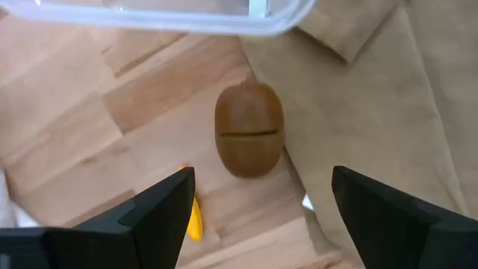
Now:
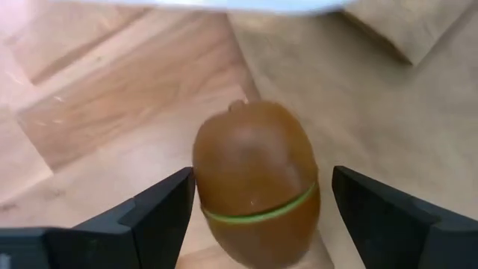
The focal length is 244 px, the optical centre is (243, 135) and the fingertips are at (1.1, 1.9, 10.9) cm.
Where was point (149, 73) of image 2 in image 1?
[188, 69]
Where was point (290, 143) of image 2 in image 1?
[269, 104]
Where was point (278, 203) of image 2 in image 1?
[259, 130]
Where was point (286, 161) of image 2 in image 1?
[265, 113]
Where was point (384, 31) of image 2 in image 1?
[326, 42]
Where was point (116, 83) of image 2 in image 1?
[167, 75]
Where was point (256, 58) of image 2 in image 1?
[255, 59]
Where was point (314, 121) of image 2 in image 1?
[290, 96]
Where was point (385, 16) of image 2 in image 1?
[327, 34]
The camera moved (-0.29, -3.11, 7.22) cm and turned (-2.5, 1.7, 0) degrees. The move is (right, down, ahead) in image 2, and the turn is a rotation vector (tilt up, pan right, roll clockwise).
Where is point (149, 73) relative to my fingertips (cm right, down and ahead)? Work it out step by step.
In image 1: (188, 69)
Lens distortion: small
Without the rotation = (188, 69) rotated by (2.5, -1.7, 0) degrees = (180, 57)
Parallax in x = 180 - 149 = 31 px
Pixels from centre = 180 - 243 = -63 px
Depth = (focal length × move right - pixels from centre × move ahead) / parallax = (244 × (-0.29) - (-63) × 7.22) / 31 = (-70.76 - (-454.86)) / 31 = 384.1 / 31 = 12.4 cm
Right of the camera = (x - centre x) × depth / focal length = (149 - 243) × 12.4 / 244 = -4.8 cm
Down from the camera = (y - centre y) × depth / focal length = (73 - 135) × 12.4 / 244 = -3.2 cm
Offset = (right, down, depth) - fingertips = (-4.8, -3.2, 12.4) - (1.1, 1.9, 10.9) = (-5.9, -5.1, 1.5) cm
Between the fingers? no
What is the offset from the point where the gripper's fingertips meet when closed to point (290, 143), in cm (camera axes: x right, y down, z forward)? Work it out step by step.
In image 1: (269, 104)
Lens distortion: small
Without the rotation = (269, 104) rotated by (2.5, -1.7, 0) degrees = (262, 93)
Parallax in y = 93 - 143 = -50 px
Pixels from centre = 93 - 135 = -42 px
Depth = (focal length × move down - pixels from centre × move ahead) / parallax = (244 × (-3.11) - (-42) × 7.22) / (-50) = (-758.84 - (-303.24)) / (-50) = -455.6 / (-50) = 9.1 cm
Right of the camera = (x - centre x) × depth / focal length = (290 - 243) × 9.1 / 244 = 1.8 cm
Down from the camera = (y - centre y) × depth / focal length = (143 - 135) × 9.1 / 244 = 0.3 cm
Offset = (right, down, depth) - fingertips = (1.8, 0.3, 9.1) - (1.1, 1.9, 10.9) = (0.7, -1.6, -1.8) cm
Between the fingers? no
